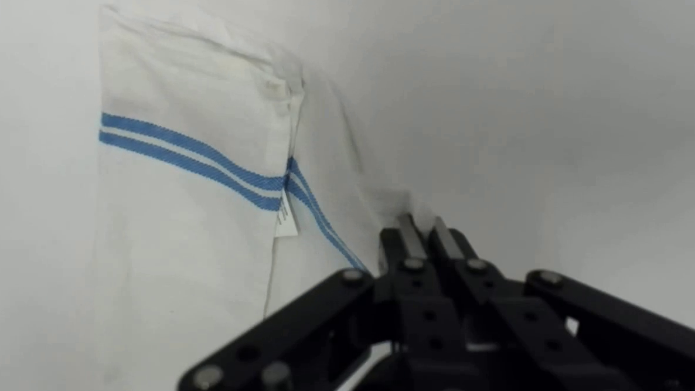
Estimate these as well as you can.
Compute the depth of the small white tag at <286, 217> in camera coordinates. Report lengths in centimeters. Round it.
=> I'd estimate 29 cm.
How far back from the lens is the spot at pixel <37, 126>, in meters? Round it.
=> It's about 0.31 m away.
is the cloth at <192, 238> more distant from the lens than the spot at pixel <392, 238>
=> Yes
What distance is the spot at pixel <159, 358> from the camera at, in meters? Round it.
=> Somewhere near 0.35 m.
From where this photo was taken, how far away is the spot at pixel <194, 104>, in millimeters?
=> That's 274 mm.
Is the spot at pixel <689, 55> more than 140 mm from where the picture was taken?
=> Yes
